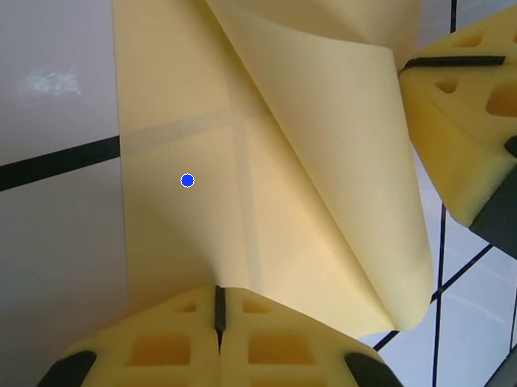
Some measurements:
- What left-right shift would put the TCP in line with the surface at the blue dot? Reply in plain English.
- It's 0.7 cm to the left.
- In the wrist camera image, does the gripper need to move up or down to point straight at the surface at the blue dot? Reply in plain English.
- Up, toward the surface at the blue dot.
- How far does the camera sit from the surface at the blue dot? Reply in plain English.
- The depth is 8.5 cm.
